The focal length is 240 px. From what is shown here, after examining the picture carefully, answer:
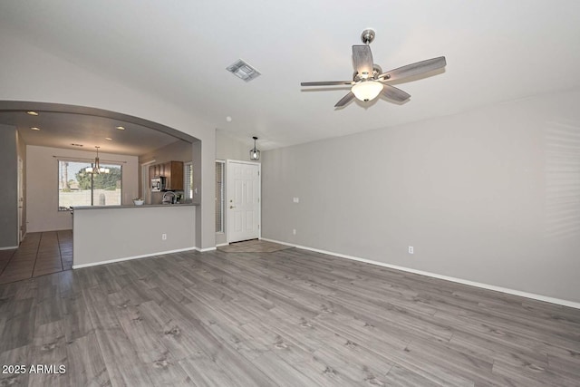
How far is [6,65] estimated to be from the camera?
341 centimetres

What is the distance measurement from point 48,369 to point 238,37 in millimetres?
3513

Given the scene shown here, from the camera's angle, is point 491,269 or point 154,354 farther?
point 491,269

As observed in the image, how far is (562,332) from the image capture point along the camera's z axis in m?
2.41

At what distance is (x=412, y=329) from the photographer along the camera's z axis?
2438mm

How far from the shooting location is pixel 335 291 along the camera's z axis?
11.1 ft

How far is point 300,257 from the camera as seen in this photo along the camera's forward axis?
5.15 metres

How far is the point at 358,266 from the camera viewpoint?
452 centimetres

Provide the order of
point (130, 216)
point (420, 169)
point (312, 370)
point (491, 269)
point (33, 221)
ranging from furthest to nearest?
point (33, 221) → point (130, 216) → point (420, 169) → point (491, 269) → point (312, 370)

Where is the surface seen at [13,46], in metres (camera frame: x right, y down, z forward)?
(-3.91, -2.07, 3.46)

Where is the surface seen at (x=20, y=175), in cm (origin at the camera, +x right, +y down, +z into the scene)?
(-693, -47, 629)

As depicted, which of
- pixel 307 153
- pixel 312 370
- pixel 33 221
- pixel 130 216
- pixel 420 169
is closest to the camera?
pixel 312 370

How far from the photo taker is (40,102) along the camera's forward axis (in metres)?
3.64

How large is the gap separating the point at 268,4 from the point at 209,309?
3285 mm

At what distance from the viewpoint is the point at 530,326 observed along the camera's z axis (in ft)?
8.21

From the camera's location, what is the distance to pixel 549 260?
3070 millimetres

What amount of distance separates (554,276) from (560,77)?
2380 mm

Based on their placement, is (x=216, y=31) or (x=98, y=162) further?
(x=98, y=162)

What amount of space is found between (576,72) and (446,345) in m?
3.23

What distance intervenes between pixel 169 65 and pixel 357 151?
11.7ft

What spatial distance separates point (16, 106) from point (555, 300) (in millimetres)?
7727

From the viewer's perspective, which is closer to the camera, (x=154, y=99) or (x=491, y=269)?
(x=491, y=269)

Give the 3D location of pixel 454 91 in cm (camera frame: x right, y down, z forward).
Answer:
(218, -135, 324)
